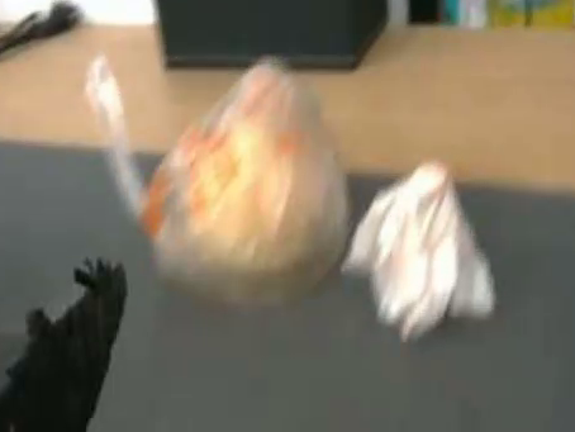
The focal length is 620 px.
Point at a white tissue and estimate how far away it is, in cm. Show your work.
Location: (416, 246)
Edge pixels: (371, 277), (472, 233)
Span in the image = √((472 − 371)² + (277 − 233)²) = 110 px
Real span ≈ 5.4 cm
Distance from the camera = focal length × real span / span in the image = 620 × 5.4 / 110 = 30.4 cm
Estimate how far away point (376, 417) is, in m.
0.26
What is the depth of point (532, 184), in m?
0.38
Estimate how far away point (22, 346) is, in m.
0.09
